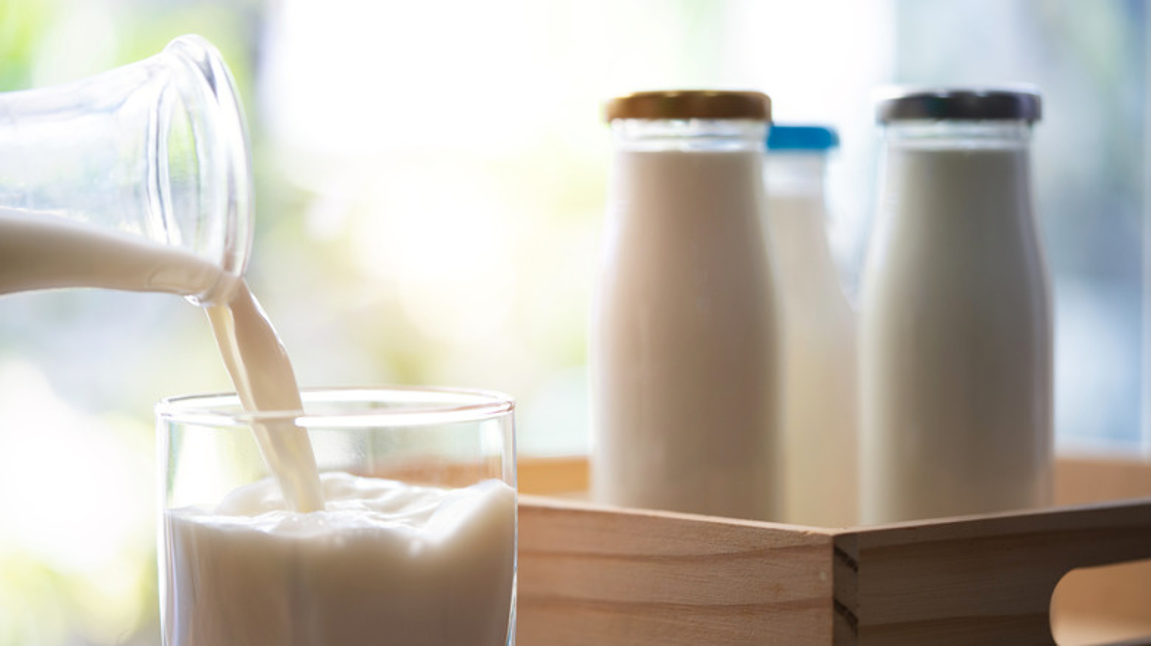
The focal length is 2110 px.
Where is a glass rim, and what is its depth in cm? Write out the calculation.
Location: (347, 415)
Edges: (155, 412), (512, 403)
Span in pixels = √((512 - 155)² + (412 - 403)²) = 357 px
Real span ≈ 8.7 cm
Depth = focal length · real span / span in pixels = 2110 · 8.7 / 357 = 51.4 cm
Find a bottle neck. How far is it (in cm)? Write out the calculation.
Location: (689, 134)
Edges: (613, 134), (765, 136)
Span in pixels = √((765 - 613)² + (136 - 134)²) = 152 px
Real span ≈ 4.4 cm
Depth = focal length · real span / span in pixels = 2110 · 4.4 / 152 = 61.1 cm
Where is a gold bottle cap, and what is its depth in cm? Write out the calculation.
Location: (691, 105)
Edges: (605, 108), (771, 105)
Span in pixels = √((771 - 605)² + (108 - 105)²) = 166 px
Real span ≈ 4.7 cm
Depth = focal length · real span / span in pixels = 2110 · 4.7 / 166 = 59.7 cm
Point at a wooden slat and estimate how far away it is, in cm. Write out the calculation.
Location: (667, 578)
Edges: (520, 570), (830, 590)
Span in pixels = √((830 - 520)² + (590 - 570)²) = 311 px
Real span ≈ 8.3 cm
Depth = focal length · real span / span in pixels = 2110 · 8.3 / 311 = 56.3 cm
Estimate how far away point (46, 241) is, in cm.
50.7
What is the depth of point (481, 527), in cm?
50.5
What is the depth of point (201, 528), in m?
0.493
